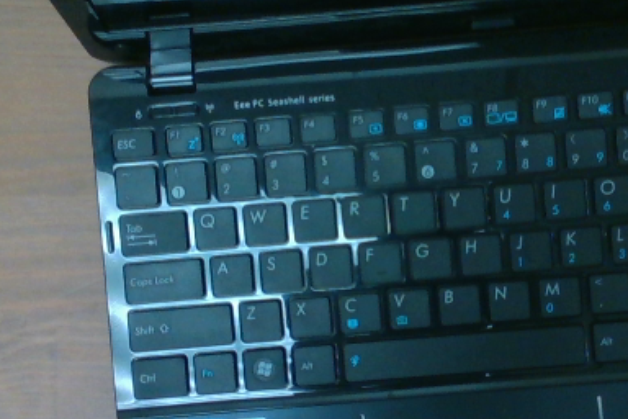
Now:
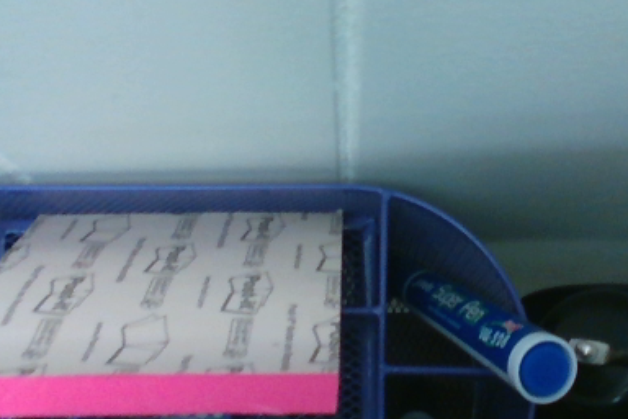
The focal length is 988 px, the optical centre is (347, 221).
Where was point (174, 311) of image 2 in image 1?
out of view
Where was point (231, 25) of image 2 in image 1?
out of view
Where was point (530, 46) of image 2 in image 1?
out of view
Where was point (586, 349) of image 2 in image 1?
out of view
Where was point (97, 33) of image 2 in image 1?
out of view
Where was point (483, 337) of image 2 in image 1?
out of view
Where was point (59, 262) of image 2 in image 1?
out of view
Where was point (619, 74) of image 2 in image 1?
out of view
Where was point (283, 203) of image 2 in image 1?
out of view
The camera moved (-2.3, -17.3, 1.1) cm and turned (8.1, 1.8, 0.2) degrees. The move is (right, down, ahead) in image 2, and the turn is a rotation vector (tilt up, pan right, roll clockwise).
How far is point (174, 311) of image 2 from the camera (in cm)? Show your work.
Same point in image 1: out of view, so can't triangulate
Depth by eye ≈ 27.2 cm
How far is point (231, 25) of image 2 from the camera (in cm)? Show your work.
Same point in image 1: out of view, so can't triangulate
Depth by eye ≈ 20.0 cm
